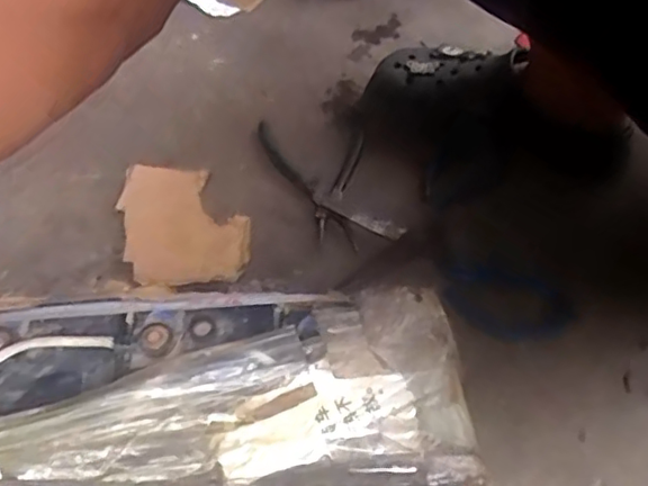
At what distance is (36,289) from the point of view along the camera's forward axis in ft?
1.789

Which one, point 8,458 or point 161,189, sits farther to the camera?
point 161,189

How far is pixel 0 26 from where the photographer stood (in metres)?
0.209

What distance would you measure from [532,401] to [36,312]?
351mm

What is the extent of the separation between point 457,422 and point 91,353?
17.5 cm

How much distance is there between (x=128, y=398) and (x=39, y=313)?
0.082m

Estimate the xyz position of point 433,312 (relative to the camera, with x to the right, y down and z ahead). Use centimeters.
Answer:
(5.3, 3.3, 31.8)

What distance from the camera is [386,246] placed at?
0.569m

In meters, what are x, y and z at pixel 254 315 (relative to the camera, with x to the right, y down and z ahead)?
(-0.035, 0.037, 0.334)

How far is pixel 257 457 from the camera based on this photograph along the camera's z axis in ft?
0.911

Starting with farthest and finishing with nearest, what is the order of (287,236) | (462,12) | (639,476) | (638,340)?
(462,12), (287,236), (638,340), (639,476)

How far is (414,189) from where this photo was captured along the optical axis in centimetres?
59.3

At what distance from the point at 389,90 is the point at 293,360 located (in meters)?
0.408

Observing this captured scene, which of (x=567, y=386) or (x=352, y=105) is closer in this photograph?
(x=567, y=386)

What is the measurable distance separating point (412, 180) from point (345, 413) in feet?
1.129

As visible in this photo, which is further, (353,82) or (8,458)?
(353,82)

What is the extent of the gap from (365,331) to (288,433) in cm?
5.7

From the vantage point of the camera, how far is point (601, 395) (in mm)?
484

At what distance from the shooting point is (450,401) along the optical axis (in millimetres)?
296

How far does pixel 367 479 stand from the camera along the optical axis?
10.85 inches

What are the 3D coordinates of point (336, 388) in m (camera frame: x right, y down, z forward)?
(0.006, 0.066, 0.297)

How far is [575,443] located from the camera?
0.467m

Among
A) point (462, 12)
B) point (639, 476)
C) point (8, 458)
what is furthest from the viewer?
point (462, 12)
